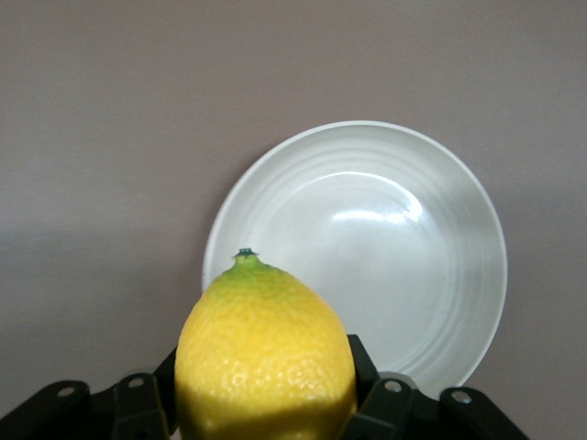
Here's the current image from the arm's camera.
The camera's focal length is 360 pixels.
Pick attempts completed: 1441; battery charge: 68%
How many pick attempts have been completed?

1441 pick attempts

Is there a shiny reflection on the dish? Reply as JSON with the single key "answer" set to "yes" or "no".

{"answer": "yes"}

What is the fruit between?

The lemon is between the black fingers of the gripper.

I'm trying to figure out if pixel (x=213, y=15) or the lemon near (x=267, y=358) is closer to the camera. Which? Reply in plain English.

The lemon near (x=267, y=358) is nearer the lens.

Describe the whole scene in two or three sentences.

A yellow lemon with a greenish tip is between the black fingers of a gripper at the bottom of the view. Behind it, a round, pale plate rests on a plain grey-brown surface. The plate has a bright reflection of light on it.

